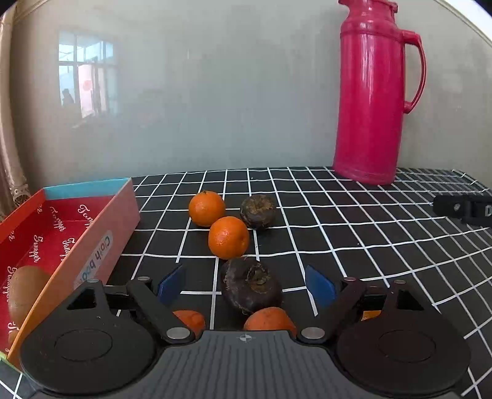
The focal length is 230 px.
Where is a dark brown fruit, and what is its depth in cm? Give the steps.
Pixel: (251, 285)
Opposite edges: (221, 292), (275, 276)
Span in the image = √((275 - 221)² + (292 - 276)²) = 56 px
Physical span ≈ 4.1 cm
Depth = focal length · physical span / span in the image = 230 · 4.1 / 56 = 16.8 cm
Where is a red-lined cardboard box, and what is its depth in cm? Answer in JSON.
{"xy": [101, 242], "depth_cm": 17.9}
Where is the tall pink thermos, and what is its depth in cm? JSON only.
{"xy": [374, 92], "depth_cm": 31.0}
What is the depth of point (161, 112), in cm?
40.7
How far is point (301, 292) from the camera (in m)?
0.180
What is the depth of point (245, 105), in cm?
41.3
